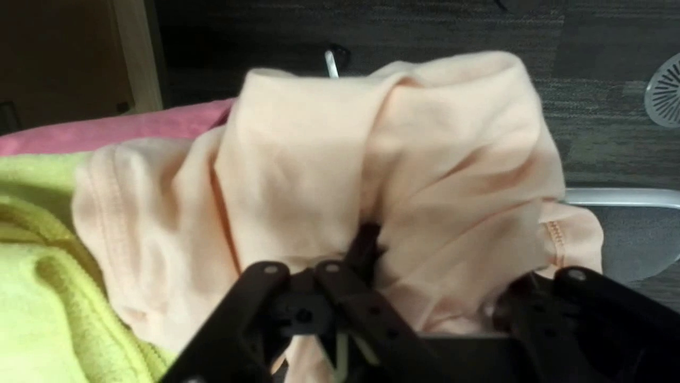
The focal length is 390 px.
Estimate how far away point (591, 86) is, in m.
1.163
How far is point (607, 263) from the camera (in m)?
0.193
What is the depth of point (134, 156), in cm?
14.8
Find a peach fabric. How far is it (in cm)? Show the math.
Position in the image: (409, 148)
Edge pixels: (74, 222), (564, 185)
Span in the image = √((564 − 74)² + (222 − 185)²) = 491 px
True span ≈ 17.5 cm
Depth = focal length × true span ÷ span in the image = 390 × 17.5 ÷ 491 = 13.9 cm
